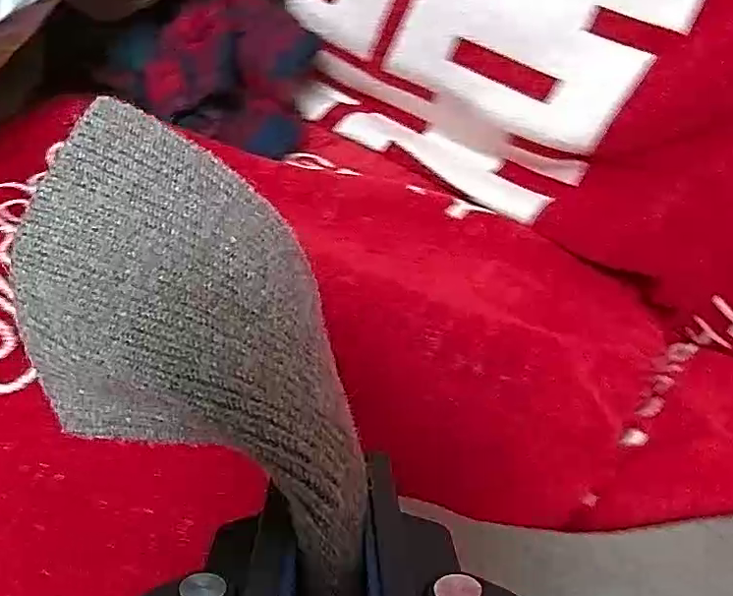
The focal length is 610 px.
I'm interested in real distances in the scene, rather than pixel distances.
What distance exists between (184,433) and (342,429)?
25 millimetres

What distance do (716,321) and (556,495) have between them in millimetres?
194

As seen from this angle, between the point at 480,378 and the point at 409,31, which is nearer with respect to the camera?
the point at 480,378

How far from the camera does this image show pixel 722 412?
334mm

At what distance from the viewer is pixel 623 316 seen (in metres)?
0.382

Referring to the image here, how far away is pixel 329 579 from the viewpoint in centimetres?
9.3

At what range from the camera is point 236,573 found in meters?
0.081

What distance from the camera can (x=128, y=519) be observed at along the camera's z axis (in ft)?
0.730

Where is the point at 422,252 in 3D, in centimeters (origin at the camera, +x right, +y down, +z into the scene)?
(3.3, -2.7, 35.8)

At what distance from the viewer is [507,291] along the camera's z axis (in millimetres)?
353

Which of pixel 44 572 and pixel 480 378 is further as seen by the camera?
pixel 480 378

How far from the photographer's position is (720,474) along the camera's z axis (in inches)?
11.42

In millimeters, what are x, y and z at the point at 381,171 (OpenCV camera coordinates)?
(11, -90, 427)

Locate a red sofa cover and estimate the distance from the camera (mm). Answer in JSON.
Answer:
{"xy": [672, 313], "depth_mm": 396}

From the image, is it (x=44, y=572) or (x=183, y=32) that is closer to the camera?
(x=44, y=572)

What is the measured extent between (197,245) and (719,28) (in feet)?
1.155

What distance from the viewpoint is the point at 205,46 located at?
403 millimetres

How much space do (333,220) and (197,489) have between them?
18.1cm
